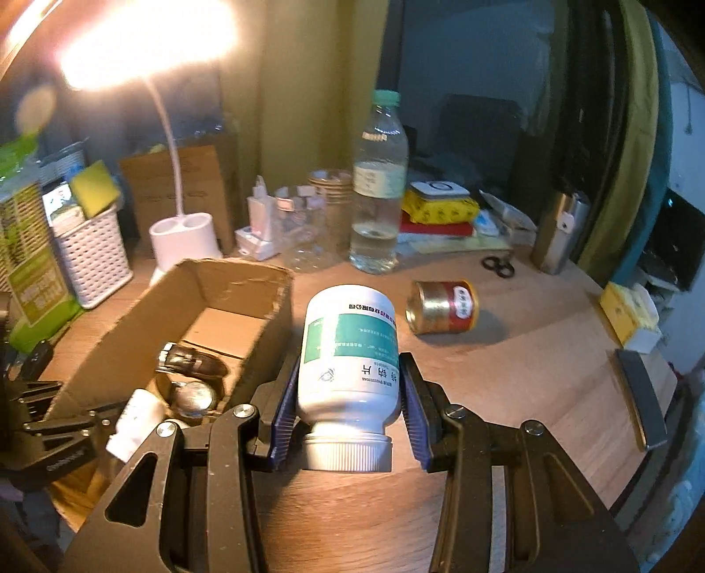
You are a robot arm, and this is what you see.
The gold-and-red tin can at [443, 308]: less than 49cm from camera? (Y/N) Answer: Y
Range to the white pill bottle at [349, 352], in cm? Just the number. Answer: 10
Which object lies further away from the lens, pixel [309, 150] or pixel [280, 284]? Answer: pixel [309, 150]
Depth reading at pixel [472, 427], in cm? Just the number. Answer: 7
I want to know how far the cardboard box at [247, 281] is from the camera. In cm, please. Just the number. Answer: 26
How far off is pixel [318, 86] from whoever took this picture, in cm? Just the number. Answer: 35
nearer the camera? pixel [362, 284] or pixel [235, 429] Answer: pixel [235, 429]
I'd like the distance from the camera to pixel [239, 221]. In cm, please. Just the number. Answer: 42
